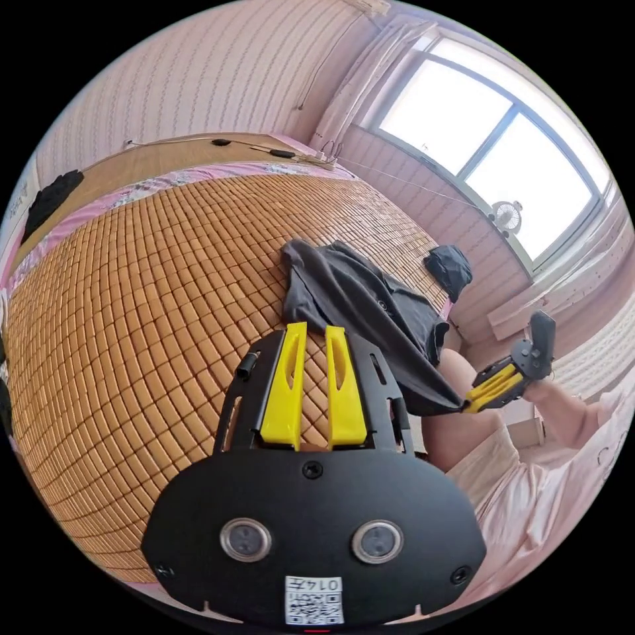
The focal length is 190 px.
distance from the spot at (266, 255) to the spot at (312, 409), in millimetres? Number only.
336
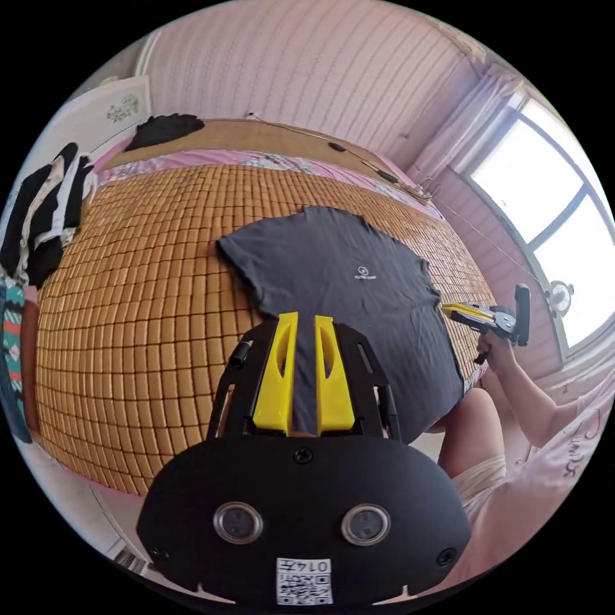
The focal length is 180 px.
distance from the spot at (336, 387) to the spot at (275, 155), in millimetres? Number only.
913
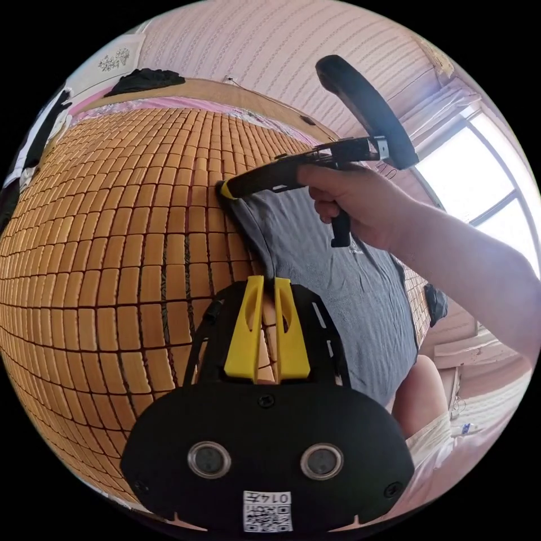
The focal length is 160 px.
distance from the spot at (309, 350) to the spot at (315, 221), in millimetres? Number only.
275
